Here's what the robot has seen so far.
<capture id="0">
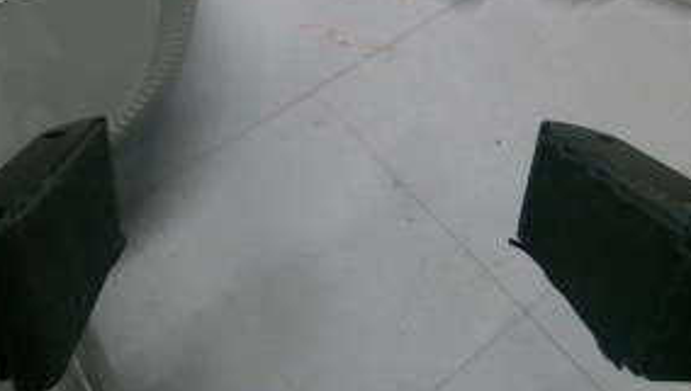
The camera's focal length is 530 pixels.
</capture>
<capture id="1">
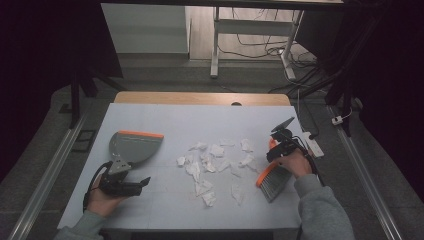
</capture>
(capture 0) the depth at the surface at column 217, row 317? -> 0.139 m.
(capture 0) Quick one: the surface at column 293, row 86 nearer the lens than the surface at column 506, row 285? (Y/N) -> N.
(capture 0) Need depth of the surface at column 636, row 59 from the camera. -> 0.191 m.
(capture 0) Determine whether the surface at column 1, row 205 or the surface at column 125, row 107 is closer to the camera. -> The surface at column 1, row 205.
